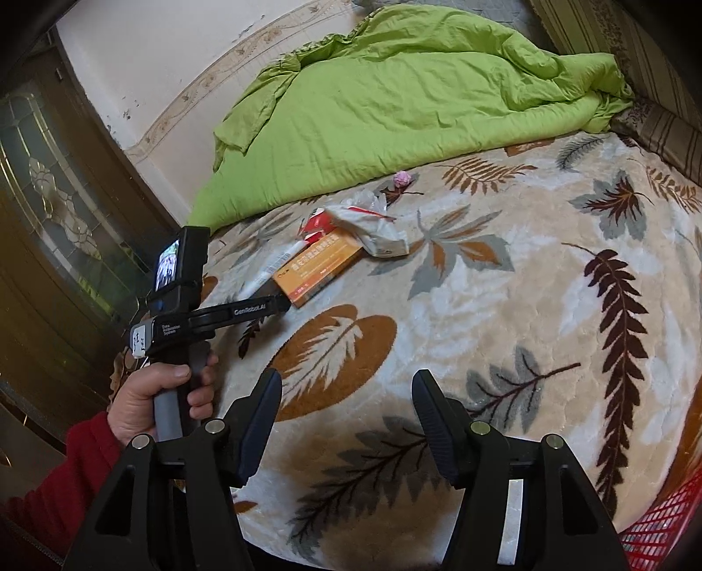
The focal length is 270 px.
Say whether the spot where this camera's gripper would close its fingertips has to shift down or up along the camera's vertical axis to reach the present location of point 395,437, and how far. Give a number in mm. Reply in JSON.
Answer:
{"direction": "down", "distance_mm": 54}

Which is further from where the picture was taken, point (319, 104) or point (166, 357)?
point (319, 104)

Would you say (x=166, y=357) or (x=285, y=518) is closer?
(x=285, y=518)

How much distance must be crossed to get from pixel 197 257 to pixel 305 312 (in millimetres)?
137

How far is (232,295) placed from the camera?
1.351 ft

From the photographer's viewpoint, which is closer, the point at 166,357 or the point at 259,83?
the point at 166,357

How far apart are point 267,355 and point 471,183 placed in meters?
0.365

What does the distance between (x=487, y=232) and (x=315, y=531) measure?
1.062 ft

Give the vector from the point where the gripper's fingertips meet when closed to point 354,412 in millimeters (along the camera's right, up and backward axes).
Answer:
(5, -45, -61)

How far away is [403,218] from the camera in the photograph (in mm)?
350

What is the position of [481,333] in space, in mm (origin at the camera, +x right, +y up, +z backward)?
(104, -23, -187)

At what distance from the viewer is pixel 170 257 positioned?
21.5 cm

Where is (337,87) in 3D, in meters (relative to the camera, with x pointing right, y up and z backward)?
(-0.021, 0.519, -0.496)

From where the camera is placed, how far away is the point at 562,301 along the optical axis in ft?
0.542

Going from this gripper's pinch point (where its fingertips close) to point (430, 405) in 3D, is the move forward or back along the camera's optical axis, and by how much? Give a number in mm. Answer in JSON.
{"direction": "back", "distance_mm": 36}

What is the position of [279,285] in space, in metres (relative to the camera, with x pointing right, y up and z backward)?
(-0.079, 0.021, -0.311)

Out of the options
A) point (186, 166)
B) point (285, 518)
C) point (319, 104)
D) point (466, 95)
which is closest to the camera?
point (285, 518)

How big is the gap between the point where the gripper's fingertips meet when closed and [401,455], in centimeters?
7.6

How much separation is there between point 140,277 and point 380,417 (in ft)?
3.695

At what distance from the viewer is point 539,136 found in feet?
1.126

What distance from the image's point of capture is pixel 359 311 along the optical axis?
26.8 cm

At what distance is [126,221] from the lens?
80.9cm

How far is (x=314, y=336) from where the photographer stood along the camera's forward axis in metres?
0.268

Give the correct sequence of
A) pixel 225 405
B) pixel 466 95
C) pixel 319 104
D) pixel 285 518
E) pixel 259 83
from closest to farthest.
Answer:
pixel 285 518 < pixel 225 405 < pixel 466 95 < pixel 319 104 < pixel 259 83

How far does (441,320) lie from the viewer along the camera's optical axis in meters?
0.215

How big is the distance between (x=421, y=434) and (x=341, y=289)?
0.188 m

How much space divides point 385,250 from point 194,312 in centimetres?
20.9
